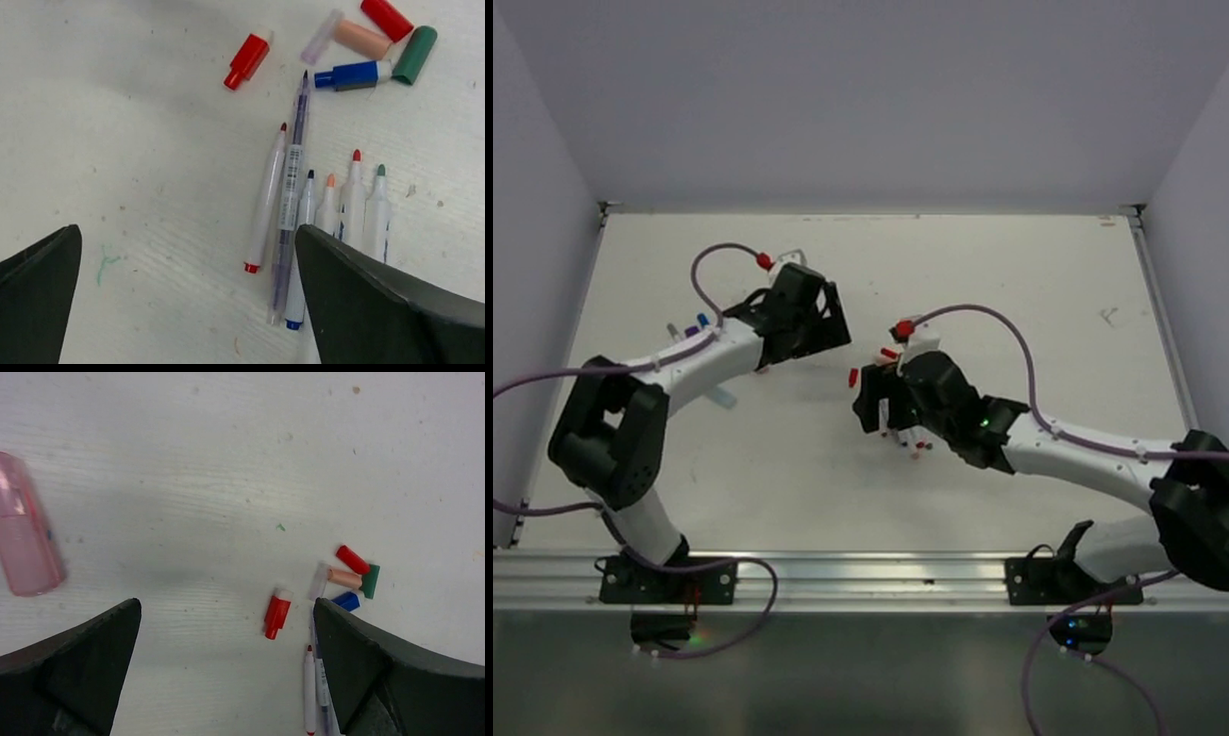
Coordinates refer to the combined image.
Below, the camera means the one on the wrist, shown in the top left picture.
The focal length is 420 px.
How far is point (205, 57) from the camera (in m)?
0.269
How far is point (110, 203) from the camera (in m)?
0.277
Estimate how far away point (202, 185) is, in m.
0.259
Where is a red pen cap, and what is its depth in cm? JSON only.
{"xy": [247, 61], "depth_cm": 24.9}
